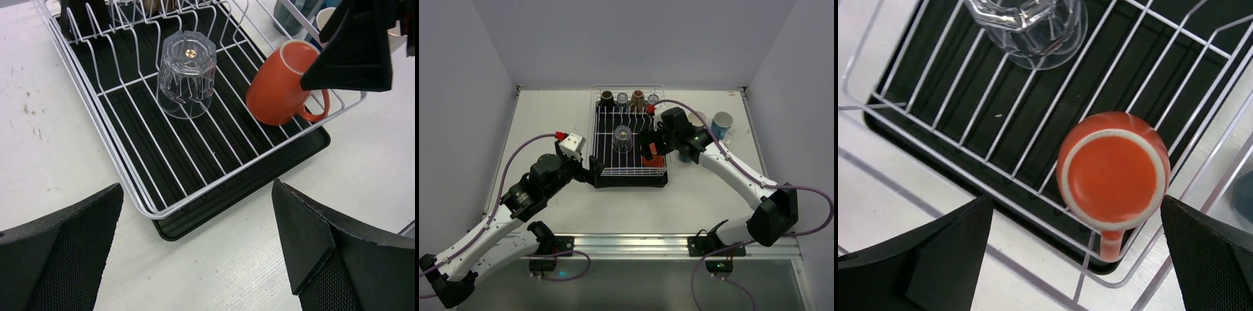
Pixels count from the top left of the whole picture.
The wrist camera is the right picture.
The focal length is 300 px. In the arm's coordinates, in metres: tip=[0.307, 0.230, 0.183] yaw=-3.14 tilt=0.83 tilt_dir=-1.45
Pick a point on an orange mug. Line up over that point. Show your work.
Orange mug: at (1112, 171)
Spot straight below the gripper: (1078, 183)
Error right in the picture ≈ 0.019 m
Error up in the picture ≈ 0.007 m
Picture right, in the arm's axes = (cos(yaw), sin(yaw)) = (cos(-3.14), sin(-3.14)) = (-1.000, -0.002)
Picture up, in the arm's axes = (-sin(yaw), cos(yaw)) = (0.002, -1.000)
Move = error right × picture right + error up × picture up = 0.019 × (-1.000, -0.002) + 0.007 × (0.002, -1.000) = (-0.019, -0.007) m
Goal = tip + move = (0.307, 0.230) + (-0.019, -0.007) = (0.288, 0.223) m
Distance to move = √((-0.019)² + (-0.007)²) = 0.02025 m
Lined up before the move (within 0.02 m)? 0.02025 ≥ 0.02, so no
